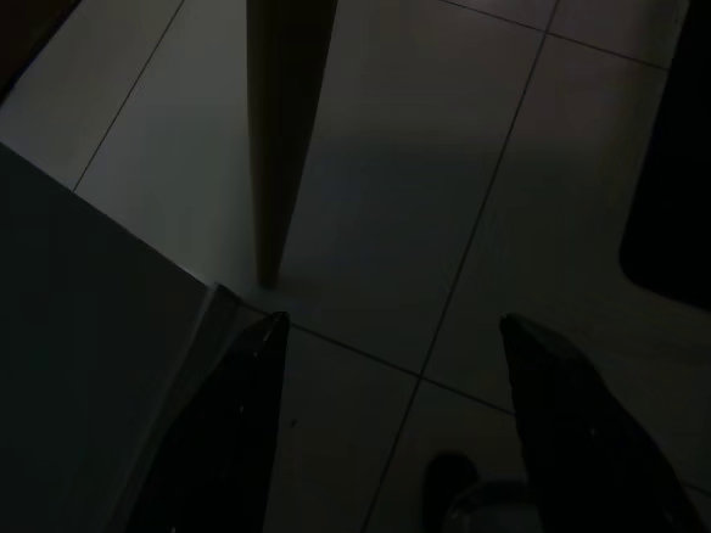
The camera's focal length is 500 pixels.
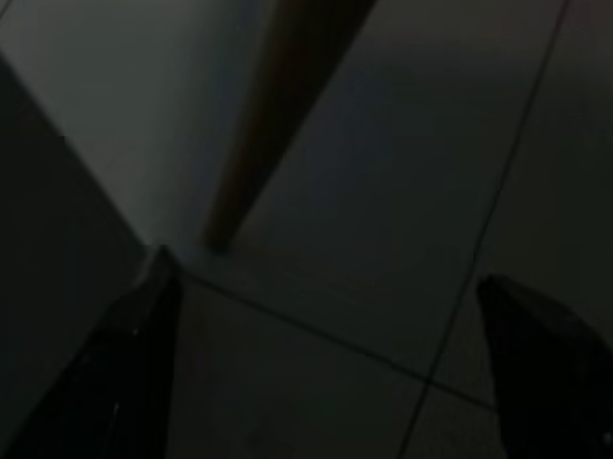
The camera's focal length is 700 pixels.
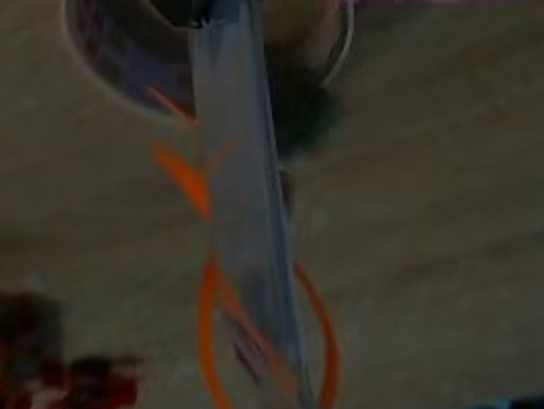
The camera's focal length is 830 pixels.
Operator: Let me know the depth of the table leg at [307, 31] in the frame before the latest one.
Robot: 35.3 cm
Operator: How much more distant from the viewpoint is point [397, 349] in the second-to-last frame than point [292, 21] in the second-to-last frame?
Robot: 35.4 cm
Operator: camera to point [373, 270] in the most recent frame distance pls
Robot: 44.4 cm
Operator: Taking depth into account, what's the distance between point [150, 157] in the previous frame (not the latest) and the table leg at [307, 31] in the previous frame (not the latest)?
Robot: 43.5 cm
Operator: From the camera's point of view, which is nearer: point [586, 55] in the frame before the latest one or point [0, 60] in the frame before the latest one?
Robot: point [0, 60] in the frame before the latest one
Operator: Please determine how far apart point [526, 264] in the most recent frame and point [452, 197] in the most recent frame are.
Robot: 7.1 cm
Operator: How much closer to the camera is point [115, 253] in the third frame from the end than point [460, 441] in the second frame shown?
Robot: 27.5 cm
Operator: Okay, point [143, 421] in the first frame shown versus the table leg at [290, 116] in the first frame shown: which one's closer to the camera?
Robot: the table leg at [290, 116] in the first frame shown
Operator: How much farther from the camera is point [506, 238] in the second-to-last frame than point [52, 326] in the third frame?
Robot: 26.6 cm
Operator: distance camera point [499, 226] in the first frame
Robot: 73.7 cm
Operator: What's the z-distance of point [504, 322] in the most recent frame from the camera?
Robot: 48.8 cm
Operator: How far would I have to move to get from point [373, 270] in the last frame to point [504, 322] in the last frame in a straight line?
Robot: 8.9 cm
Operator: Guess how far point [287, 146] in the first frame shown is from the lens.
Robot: 37.0 cm
